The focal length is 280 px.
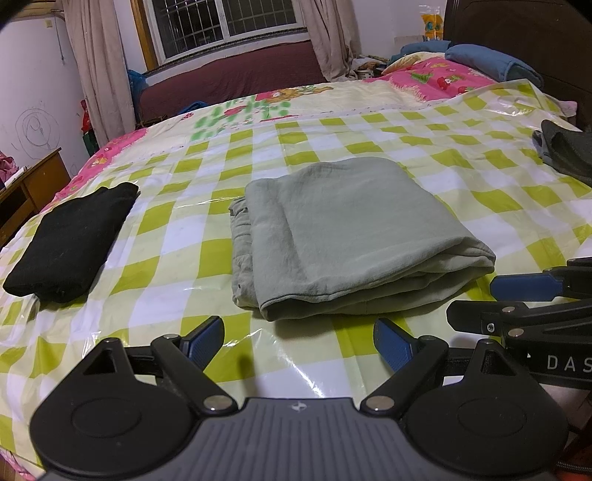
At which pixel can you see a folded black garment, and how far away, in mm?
(70, 241), 289 mm

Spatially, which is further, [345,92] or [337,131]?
[345,92]

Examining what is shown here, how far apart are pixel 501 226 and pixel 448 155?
17.1 centimetres

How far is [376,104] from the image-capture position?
26.72 inches

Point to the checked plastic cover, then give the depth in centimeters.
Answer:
(481, 178), 31.5 centimeters

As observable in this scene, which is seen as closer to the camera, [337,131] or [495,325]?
[495,325]

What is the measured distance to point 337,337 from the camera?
0.567 feet

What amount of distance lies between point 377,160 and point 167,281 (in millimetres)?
279

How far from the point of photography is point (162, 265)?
10.88 inches

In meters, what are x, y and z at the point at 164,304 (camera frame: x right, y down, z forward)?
(-0.114, 0.040, 0.217)

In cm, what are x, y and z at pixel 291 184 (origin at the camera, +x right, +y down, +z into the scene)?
(-0.7, -7.9, 29.4)

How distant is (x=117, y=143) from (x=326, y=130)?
1114mm

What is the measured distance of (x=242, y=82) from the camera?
1.836 meters

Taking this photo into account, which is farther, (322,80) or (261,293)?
(322,80)

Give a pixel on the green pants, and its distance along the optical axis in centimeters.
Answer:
[348, 237], 23.0 centimeters

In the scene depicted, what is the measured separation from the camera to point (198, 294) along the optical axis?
0.229 m

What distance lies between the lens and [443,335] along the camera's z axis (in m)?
0.168

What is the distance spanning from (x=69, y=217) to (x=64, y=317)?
0.201m

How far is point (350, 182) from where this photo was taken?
29.3cm

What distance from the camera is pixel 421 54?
93.5cm
